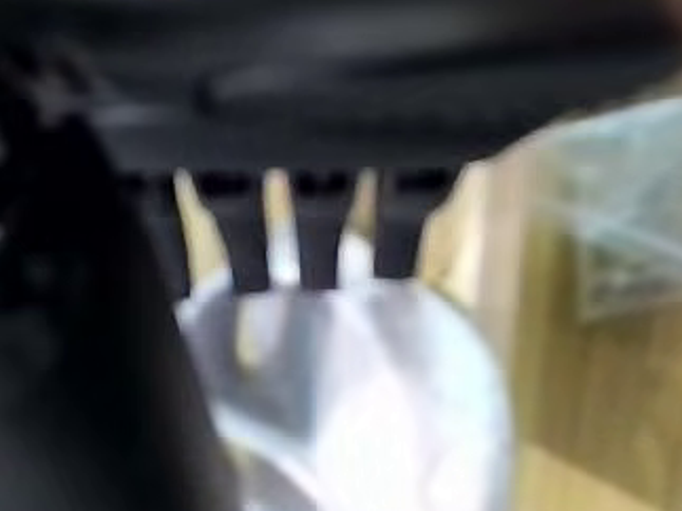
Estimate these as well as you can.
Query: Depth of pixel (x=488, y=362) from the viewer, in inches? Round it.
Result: 7
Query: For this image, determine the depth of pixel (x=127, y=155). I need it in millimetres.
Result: 74
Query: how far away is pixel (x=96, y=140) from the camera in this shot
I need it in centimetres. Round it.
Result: 7
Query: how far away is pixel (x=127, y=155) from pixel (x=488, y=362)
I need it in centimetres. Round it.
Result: 14
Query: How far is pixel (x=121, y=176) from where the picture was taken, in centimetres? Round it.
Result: 8
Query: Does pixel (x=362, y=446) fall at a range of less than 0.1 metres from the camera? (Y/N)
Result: N
